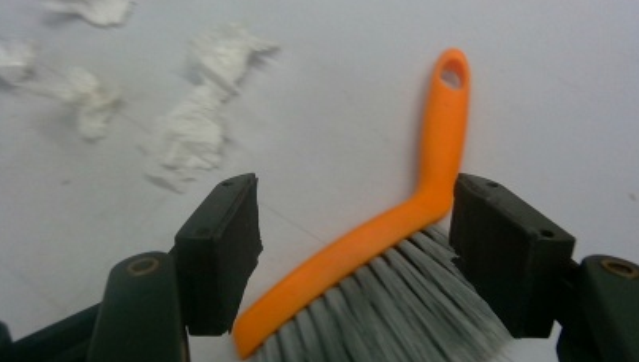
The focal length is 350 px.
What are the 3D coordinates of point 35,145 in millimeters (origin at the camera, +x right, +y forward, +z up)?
(-159, 194, 20)

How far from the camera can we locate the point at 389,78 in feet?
0.72

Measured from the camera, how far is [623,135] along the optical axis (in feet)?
0.67

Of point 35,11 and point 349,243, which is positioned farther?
point 35,11

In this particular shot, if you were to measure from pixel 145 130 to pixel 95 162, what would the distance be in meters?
0.03

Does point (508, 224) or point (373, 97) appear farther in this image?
point (373, 97)

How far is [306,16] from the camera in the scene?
0.24m

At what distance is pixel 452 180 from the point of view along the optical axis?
17.4 cm

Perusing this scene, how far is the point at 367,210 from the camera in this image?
183 millimetres

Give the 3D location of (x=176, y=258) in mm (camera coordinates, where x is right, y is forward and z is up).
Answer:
(-29, 70, -15)

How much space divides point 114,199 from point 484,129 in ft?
0.69

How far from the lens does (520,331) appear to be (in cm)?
7.0

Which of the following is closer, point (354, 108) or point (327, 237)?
point (327, 237)

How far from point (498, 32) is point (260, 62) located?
0.544 feet

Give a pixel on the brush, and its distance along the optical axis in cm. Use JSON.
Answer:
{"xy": [401, 227], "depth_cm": 16.0}

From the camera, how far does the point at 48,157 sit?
191 mm

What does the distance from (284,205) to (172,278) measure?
0.391 ft

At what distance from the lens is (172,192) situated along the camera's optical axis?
0.18m
